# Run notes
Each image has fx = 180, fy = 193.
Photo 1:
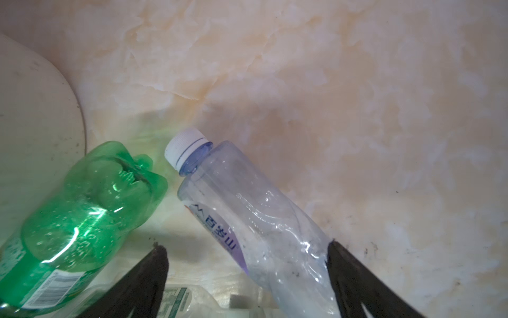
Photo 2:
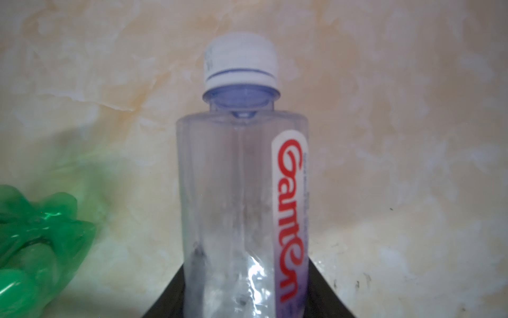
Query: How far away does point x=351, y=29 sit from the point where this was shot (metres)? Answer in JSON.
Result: {"answer_m": 0.123}
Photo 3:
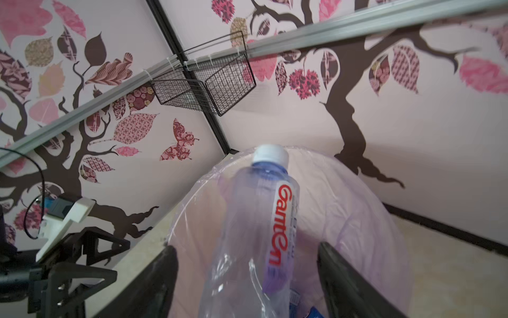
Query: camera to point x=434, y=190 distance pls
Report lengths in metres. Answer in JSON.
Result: {"answer_m": 0.393}
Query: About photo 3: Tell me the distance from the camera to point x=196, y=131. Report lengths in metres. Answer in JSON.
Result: {"answer_m": 0.822}
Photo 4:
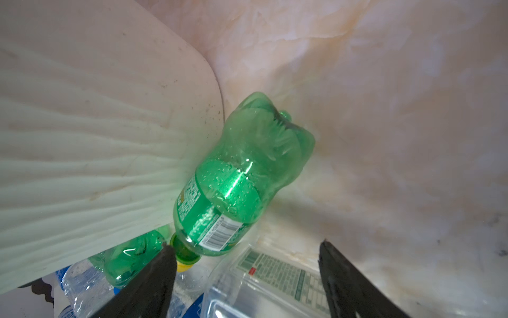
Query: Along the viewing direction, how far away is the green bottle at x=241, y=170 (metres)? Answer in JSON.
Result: {"answer_m": 0.114}
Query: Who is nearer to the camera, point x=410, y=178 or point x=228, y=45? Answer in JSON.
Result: {"answer": "point x=410, y=178"}
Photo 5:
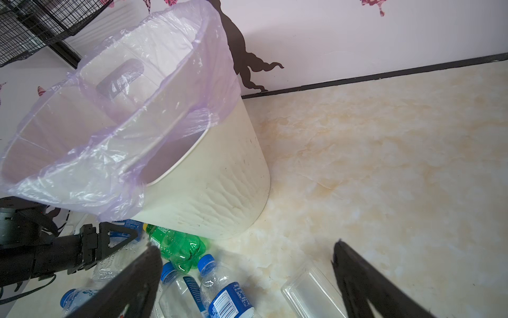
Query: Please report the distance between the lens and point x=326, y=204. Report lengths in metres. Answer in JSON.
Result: {"answer_m": 0.324}
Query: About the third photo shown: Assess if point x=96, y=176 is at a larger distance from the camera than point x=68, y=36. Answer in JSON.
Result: {"answer": true}
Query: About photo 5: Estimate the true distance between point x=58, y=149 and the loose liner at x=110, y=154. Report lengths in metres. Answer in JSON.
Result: {"answer_m": 0.191}
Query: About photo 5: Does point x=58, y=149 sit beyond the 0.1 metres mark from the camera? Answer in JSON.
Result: {"answer": true}
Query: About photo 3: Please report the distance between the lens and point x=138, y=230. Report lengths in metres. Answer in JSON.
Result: {"answer_m": 0.733}
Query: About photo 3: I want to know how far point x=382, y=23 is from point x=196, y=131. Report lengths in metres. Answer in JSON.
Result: {"answer_m": 0.712}
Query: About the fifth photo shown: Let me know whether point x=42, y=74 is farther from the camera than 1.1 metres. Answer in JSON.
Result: {"answer": false}
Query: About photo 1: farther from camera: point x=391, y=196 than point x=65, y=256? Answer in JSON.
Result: {"answer": true}
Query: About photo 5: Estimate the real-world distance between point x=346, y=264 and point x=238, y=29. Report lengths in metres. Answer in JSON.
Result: {"answer_m": 0.523}
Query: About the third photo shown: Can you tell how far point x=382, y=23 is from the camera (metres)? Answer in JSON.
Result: {"answer_m": 0.262}
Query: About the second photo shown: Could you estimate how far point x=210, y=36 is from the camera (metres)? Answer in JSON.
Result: {"answer_m": 0.126}
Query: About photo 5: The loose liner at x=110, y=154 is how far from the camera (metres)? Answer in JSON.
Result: {"answer_m": 0.120}
